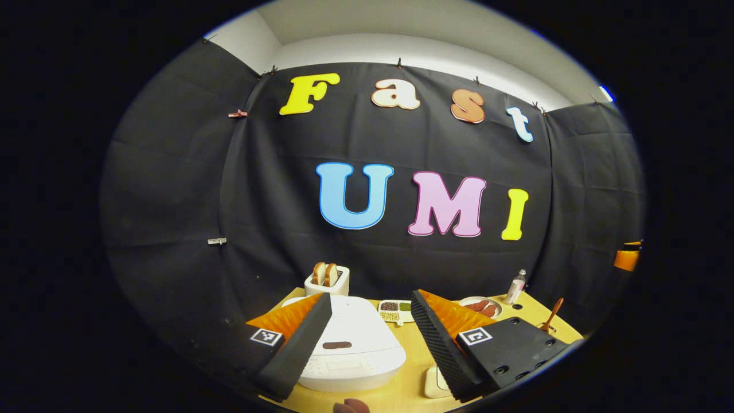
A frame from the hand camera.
Q1. Along the viewing direction, how far away is the spot at pixel [263, 276] in centimetres? Number only.
A1. 77.9

Q2. What depth does the camera see the spot at pixel [519, 217] at in centimetres? Number only.
A2. 66.7

Q3. Could you estimate how far the spot at pixel [476, 126] is from the camera in centimetres? Number only.
A3. 69.2

Q4. Give an estimate of the distance between the spot at pixel [259, 211] and the spot at pixel [370, 299]. Measure in centimetres. Number only.
A4. 70.4

Q5. please estimate depth for the spot at pixel [259, 211]
Measure in centimetres. Number only.
A5. 75.9

Q6. Taking 50cm as the threshold, is the spot at pixel [327, 248] beyond it from the camera? True or false?
A6. true

Q7. From where this photo was taken, how far away is the spot at pixel [336, 230] in centimetres? Number only.
A7. 76.6

